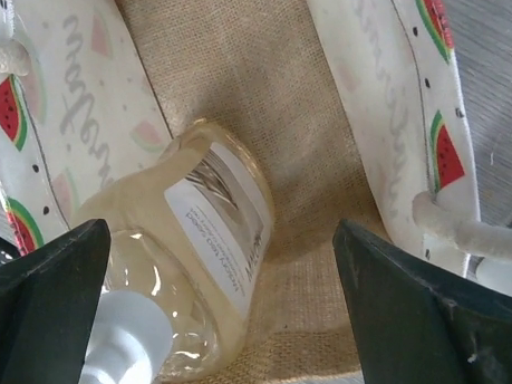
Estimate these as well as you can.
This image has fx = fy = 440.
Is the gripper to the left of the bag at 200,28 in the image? No.
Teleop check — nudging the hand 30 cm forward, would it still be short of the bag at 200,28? No.
